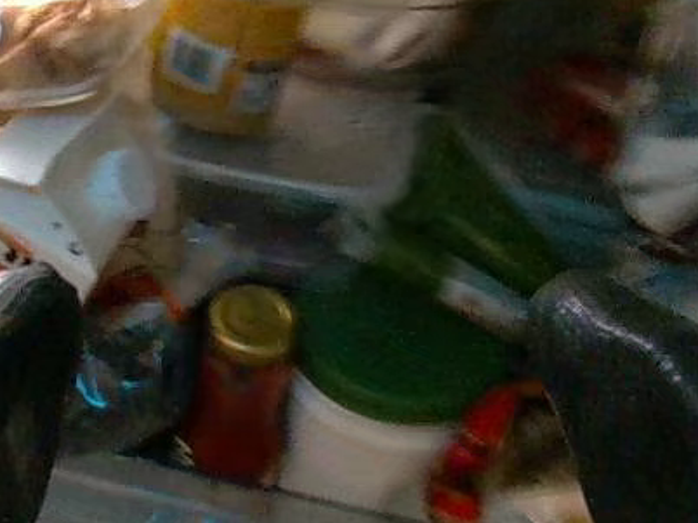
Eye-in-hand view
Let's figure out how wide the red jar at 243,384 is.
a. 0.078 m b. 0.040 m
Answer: b
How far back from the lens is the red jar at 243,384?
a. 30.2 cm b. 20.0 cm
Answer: a
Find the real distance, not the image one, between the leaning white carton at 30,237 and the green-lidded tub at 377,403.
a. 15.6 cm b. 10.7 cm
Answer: a
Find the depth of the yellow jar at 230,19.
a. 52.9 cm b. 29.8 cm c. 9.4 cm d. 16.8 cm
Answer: b
